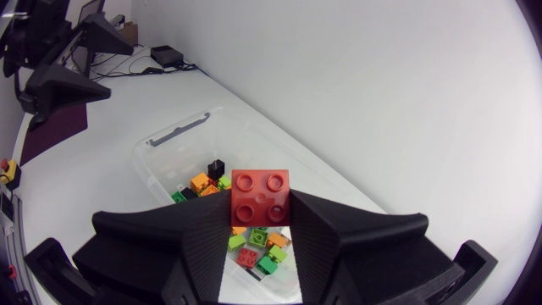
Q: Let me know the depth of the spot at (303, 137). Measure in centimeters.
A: About 60.7cm
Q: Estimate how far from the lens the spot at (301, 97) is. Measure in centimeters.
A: About 55.5cm
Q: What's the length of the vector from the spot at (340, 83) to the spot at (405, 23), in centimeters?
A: About 23.9cm
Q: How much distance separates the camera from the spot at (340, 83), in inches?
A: About 17.9in
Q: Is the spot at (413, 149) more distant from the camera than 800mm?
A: No
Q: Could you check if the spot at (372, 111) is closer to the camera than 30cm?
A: No
